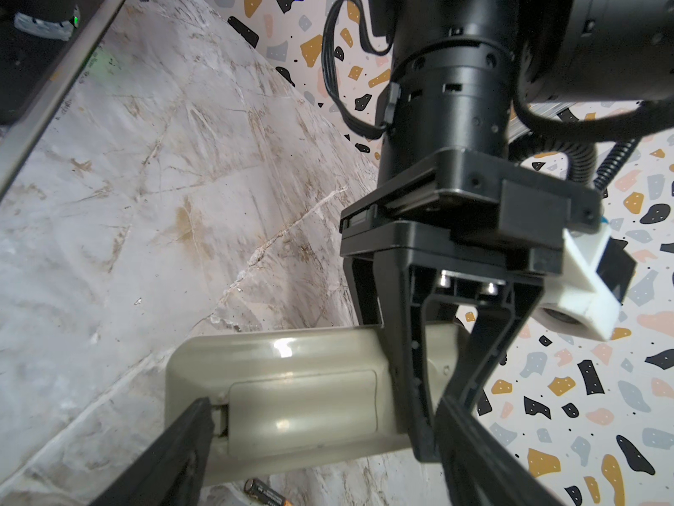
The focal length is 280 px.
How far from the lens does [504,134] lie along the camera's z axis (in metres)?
0.121

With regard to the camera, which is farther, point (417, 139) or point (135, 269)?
point (135, 269)

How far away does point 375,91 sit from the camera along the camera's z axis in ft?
2.065

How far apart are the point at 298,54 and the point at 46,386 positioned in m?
0.594

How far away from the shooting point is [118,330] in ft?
0.572

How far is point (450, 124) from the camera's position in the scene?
11.4 centimetres

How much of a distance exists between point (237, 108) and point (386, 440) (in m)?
0.381

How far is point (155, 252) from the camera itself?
0.691 feet

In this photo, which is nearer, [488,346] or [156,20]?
[488,346]

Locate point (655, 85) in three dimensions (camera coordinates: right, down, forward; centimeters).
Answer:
(13.1, -6.5, 12.2)

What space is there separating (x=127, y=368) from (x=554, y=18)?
0.892 ft

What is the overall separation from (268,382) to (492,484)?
6.9 cm

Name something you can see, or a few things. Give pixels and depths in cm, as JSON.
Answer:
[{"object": "battery cover", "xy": [304, 407], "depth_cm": 10.4}, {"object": "remote control", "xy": [300, 350], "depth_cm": 10.9}]

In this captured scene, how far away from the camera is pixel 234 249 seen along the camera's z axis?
269 mm

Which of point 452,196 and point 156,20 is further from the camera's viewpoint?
point 156,20

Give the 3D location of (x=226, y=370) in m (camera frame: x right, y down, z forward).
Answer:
(-0.039, 0.039, 0.099)

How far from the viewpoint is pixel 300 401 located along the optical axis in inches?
4.07

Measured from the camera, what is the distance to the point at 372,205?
0.409 ft
